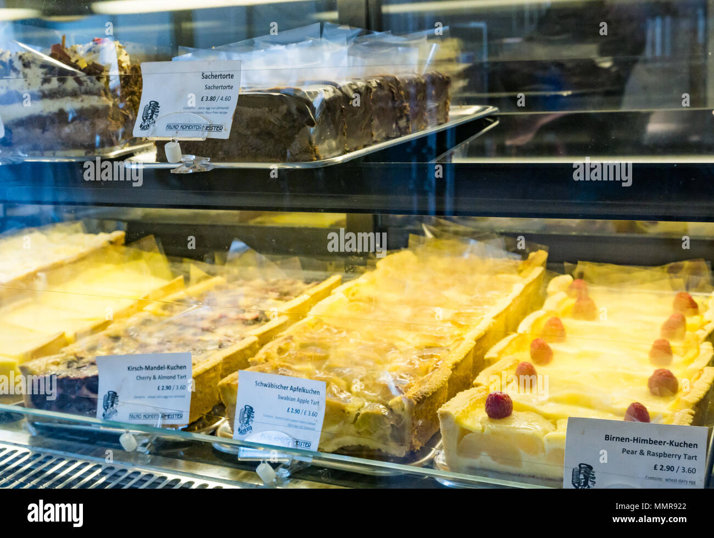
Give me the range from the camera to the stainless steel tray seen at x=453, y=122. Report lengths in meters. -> About 0.861 m
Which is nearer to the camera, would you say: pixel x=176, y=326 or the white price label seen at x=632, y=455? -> The white price label seen at x=632, y=455
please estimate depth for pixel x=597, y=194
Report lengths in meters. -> About 0.638 m
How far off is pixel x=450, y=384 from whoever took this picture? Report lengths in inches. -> About 32.6 in
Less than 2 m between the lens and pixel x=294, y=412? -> Yes
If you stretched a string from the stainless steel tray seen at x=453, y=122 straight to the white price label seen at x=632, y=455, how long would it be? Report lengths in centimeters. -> About 32.6 cm
